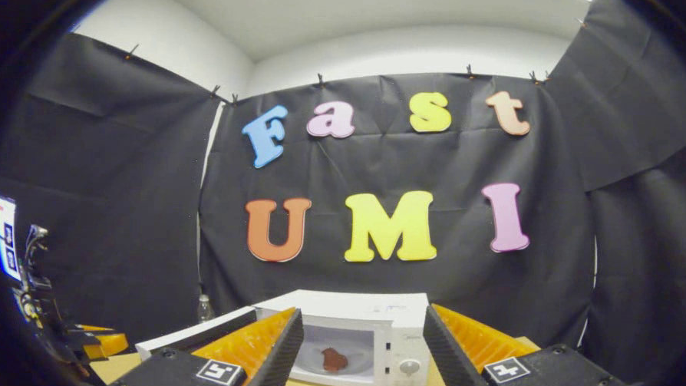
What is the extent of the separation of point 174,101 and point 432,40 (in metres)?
1.652

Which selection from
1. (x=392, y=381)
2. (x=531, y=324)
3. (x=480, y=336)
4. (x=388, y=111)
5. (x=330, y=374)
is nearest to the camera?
(x=480, y=336)

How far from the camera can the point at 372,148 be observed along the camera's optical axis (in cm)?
104.6

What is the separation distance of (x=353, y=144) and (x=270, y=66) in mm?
1163

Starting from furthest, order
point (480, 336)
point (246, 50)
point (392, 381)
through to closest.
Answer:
point (246, 50) → point (392, 381) → point (480, 336)

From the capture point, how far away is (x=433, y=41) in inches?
49.82

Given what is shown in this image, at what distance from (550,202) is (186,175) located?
163.1 centimetres

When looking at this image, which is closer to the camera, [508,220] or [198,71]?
[508,220]

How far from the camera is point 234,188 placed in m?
1.047

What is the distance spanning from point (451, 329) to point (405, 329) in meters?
0.345

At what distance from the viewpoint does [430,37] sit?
129.4 cm

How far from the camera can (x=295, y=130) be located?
1.137m

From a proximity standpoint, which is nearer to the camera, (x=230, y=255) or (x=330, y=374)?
(x=330, y=374)

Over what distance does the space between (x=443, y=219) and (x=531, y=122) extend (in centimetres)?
70.0

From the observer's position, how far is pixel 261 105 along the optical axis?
1.180 metres

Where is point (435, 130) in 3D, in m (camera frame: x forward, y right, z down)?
(1.000, 0.405, -0.324)

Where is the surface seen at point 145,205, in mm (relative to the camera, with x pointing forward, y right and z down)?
(851, -908, 37)

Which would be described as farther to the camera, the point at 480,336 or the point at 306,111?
the point at 306,111

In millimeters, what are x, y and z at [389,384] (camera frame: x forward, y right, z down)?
(363, 96, 464)

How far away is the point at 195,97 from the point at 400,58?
1224mm

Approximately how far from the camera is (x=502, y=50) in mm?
1054

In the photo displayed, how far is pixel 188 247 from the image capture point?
0.925 metres

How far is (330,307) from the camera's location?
1.715 feet
